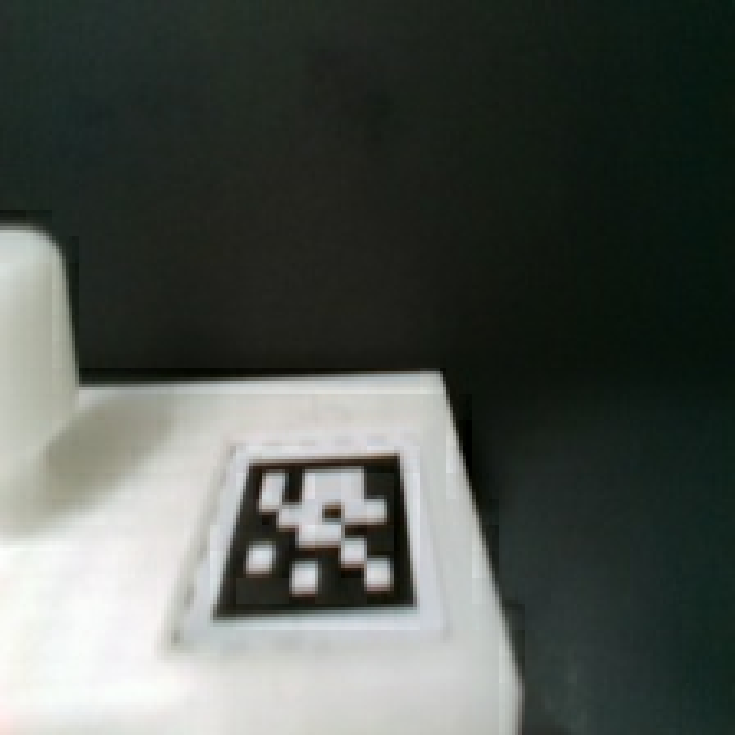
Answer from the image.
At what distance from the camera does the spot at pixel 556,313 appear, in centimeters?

Approximately 8.6 cm.

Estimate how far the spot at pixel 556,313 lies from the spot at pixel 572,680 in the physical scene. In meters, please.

Approximately 0.040 m.

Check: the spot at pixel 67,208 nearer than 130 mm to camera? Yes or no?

Yes.

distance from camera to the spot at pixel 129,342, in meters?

Approximately 0.089 m.

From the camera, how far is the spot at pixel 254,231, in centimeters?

Approximately 8.5 cm.

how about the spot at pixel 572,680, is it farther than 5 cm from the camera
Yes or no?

Yes.

